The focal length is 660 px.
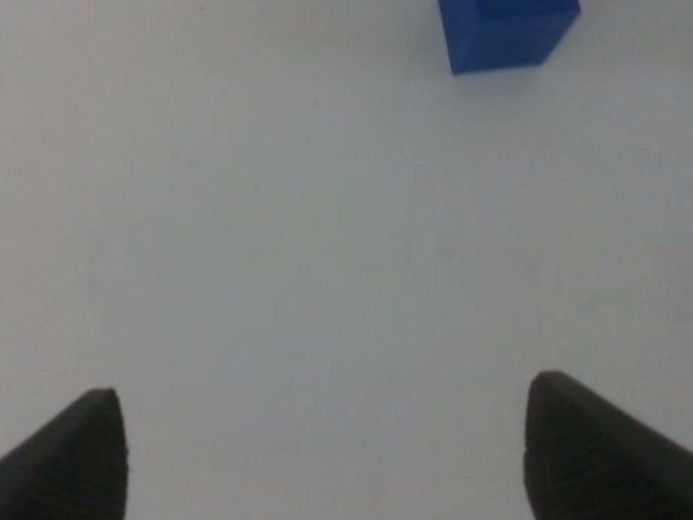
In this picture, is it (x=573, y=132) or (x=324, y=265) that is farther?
(x=573, y=132)

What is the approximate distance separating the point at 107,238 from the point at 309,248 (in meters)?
0.10

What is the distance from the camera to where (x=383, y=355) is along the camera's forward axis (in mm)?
336

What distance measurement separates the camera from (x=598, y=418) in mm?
99

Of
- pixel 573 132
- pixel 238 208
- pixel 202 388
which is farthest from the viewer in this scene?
pixel 573 132

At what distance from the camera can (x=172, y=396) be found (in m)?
0.32

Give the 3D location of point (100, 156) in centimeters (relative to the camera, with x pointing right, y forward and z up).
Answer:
(-13.1, 34.7, 5.5)

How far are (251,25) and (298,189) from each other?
3.97 inches

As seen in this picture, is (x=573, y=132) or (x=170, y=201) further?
(x=573, y=132)

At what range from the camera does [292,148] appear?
0.36m

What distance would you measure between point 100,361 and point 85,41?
17.7cm

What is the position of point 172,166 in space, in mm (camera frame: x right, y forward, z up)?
(-93, 349, 50)

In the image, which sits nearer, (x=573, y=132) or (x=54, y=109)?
(x=54, y=109)

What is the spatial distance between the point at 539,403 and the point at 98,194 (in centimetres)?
28.6

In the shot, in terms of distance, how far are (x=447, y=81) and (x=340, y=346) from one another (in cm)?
16.0

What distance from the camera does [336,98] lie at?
0.37 m

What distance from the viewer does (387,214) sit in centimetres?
35.3

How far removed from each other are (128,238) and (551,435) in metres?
0.27

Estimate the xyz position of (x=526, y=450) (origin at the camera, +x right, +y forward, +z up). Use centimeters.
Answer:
(3.2, 12.1, -3.4)

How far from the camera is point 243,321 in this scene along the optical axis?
0.33 m

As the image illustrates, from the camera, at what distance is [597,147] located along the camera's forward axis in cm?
37.3

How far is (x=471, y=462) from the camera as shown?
0.33 meters

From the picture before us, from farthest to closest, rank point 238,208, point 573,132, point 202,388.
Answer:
point 573,132
point 238,208
point 202,388
